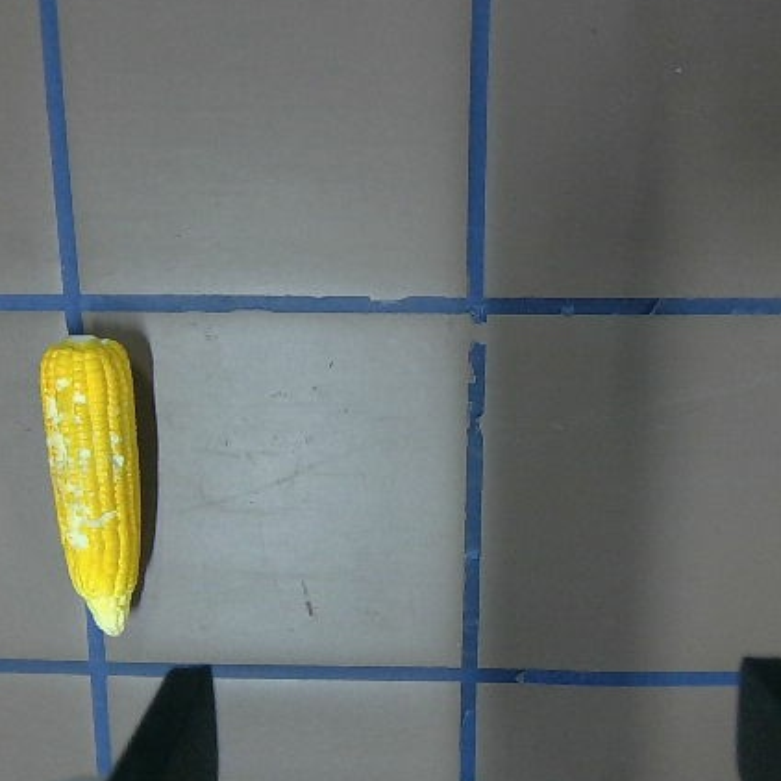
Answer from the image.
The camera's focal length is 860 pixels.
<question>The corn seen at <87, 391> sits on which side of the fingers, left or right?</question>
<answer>left</answer>
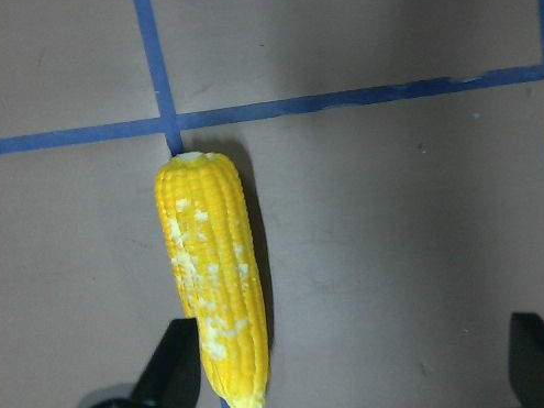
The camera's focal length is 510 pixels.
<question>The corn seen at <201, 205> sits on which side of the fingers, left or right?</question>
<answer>left</answer>
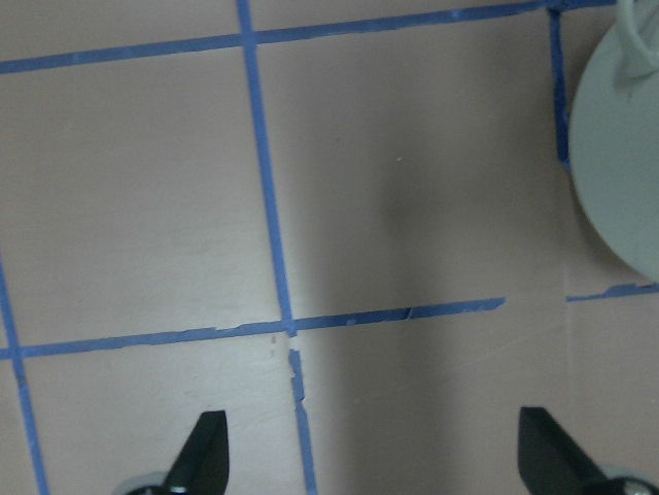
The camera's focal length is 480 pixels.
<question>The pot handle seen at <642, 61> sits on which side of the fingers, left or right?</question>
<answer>right</answer>
